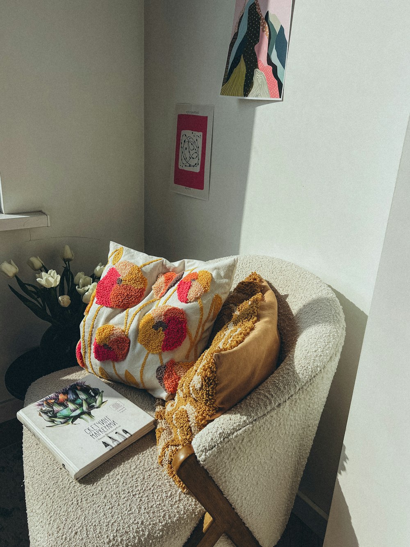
Seen from the camera, the floral embroidered pillow at (151, 318) lies further off than the mustard yellow pillow at (223, 368) by about 0.8 feet.
Measured from the camera, the black vase is 5.6 feet away.
From the viewpoint of this photo, the book on chair is 4.3 feet away.
